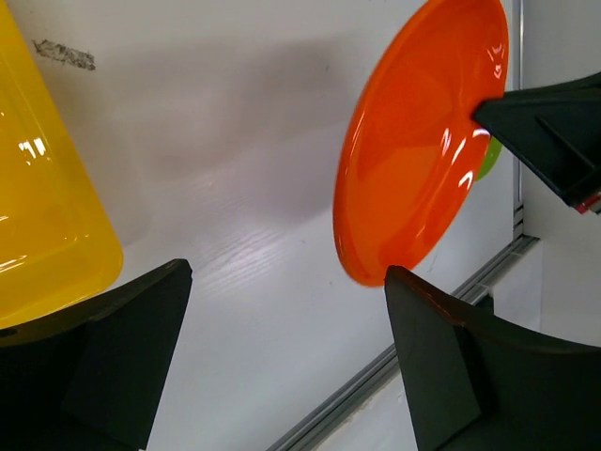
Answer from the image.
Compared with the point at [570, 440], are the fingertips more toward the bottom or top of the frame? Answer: Top
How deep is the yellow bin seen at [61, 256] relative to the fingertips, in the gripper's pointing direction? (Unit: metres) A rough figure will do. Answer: 0.05 m
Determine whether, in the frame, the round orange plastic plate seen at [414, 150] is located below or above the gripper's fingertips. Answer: Above
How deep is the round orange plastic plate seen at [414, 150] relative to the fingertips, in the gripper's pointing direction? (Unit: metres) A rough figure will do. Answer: 0.09 m
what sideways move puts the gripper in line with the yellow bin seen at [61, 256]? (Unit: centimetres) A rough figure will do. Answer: 14 cm left
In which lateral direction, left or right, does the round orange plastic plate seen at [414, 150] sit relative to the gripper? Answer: Right
